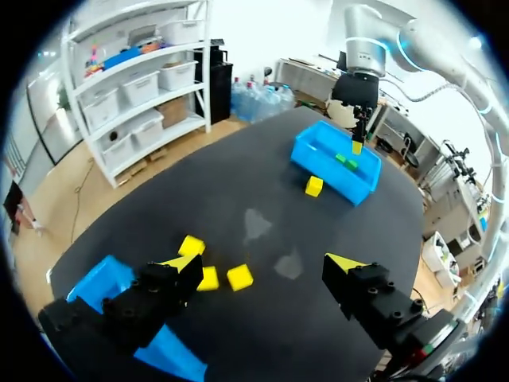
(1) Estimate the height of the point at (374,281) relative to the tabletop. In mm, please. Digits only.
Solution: 226
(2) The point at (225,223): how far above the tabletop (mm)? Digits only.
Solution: 0
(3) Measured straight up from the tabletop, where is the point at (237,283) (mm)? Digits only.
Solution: 29
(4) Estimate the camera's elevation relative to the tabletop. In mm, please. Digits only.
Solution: 288
